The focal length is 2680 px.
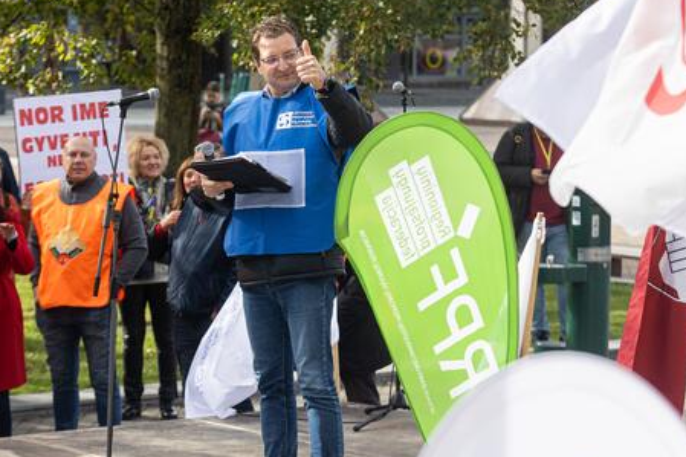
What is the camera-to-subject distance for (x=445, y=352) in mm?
9126

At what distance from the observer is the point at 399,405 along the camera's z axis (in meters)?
15.5

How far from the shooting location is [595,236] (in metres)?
14.4

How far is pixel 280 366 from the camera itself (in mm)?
10648

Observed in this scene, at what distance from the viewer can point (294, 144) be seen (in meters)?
10.4

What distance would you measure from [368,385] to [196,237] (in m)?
1.40

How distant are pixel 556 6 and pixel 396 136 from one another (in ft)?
38.9

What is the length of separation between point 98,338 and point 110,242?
52 centimetres

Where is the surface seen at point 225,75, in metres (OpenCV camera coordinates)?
(-1.46, -1.90, 33.19)

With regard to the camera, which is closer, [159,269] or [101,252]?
[101,252]

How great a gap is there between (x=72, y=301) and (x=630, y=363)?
4441 millimetres

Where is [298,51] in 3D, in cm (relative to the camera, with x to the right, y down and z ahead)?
(-17, -68, 1033)

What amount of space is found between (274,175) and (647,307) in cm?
156

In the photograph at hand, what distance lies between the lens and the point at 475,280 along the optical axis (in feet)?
29.9

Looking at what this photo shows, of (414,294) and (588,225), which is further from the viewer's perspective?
(588,225)

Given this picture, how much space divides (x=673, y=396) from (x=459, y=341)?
6.30 feet

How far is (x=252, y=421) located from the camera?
15.1 m

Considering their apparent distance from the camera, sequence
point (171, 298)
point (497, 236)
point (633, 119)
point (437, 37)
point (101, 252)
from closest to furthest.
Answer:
point (633, 119), point (497, 236), point (101, 252), point (171, 298), point (437, 37)

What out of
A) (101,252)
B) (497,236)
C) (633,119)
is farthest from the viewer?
(101,252)

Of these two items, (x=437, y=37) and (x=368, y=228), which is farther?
(x=437, y=37)

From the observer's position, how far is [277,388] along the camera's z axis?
35.0 ft

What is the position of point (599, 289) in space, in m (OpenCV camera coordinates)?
(1.36, 0.32, 14.25)

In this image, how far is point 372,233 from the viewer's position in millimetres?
9405
